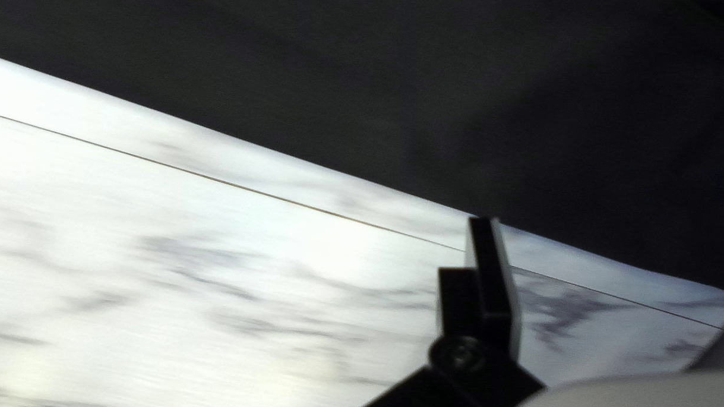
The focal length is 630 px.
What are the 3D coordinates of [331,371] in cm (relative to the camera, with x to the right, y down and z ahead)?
(-1.8, 9.9, 36.6)

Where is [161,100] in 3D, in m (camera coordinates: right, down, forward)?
(-0.081, -0.041, 0.261)

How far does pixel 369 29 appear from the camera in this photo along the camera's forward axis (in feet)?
0.812

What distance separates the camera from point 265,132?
271 mm

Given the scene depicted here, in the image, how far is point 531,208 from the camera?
0.300 meters

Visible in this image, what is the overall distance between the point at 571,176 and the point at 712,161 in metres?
0.070

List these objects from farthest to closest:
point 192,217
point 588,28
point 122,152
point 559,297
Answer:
point 559,297
point 192,217
point 122,152
point 588,28

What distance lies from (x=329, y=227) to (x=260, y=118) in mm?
67

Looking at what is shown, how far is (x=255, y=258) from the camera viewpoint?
1.035 feet

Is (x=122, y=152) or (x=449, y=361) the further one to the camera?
(x=122, y=152)

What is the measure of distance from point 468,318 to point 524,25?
0.165 meters

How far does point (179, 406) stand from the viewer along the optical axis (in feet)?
1.235

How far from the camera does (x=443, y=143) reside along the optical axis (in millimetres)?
272

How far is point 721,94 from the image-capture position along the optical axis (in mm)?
271

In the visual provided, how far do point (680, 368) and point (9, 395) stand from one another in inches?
15.73

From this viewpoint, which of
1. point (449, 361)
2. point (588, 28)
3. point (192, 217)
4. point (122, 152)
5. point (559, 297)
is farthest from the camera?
point (559, 297)

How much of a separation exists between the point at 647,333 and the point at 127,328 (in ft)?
0.972

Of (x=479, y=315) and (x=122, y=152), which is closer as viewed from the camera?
(x=479, y=315)

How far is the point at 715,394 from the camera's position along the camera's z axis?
73mm

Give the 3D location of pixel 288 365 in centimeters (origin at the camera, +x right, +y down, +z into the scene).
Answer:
(-4.2, 9.4, 36.1)

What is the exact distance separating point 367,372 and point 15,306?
0.188 meters

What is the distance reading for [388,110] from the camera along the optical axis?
26.6 cm

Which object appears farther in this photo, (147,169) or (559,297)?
(559,297)
